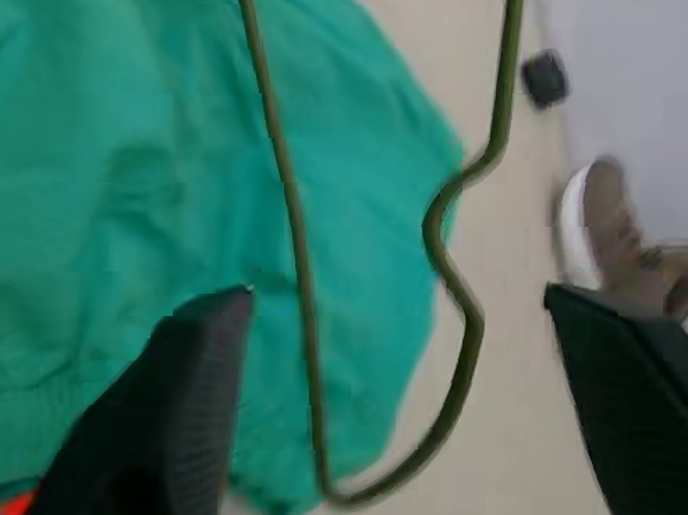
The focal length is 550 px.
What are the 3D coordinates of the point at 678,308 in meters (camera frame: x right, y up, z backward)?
(0.327, -0.049, -0.531)

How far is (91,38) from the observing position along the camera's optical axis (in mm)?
197

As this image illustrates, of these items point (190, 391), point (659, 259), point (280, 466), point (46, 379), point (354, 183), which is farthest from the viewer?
point (659, 259)

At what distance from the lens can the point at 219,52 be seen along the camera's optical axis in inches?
10.64

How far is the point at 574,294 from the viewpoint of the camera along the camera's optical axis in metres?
0.095

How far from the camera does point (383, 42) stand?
399mm

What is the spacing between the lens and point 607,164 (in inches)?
23.64

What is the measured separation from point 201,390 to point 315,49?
297 mm

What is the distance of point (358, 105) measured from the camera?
35.8cm

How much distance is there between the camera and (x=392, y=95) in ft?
1.275

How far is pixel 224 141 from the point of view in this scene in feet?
0.849

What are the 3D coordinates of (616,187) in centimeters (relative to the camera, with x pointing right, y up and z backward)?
(29.0, 7.5, -57.9)

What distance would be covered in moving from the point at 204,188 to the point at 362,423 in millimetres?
135

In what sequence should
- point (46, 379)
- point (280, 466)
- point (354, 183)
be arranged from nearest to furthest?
point (46, 379) < point (280, 466) < point (354, 183)

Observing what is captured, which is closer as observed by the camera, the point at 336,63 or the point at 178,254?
the point at 178,254

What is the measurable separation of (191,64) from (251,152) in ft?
0.160

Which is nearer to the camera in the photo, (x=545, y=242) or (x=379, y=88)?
(x=379, y=88)

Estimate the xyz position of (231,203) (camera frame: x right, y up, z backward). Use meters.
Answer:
(-0.051, 0.024, -0.249)

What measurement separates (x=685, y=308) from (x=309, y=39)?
17.59 inches

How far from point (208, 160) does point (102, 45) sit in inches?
2.54

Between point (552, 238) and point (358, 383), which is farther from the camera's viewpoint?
point (552, 238)

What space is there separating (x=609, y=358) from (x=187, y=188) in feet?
0.605

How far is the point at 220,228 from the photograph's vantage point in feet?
0.789
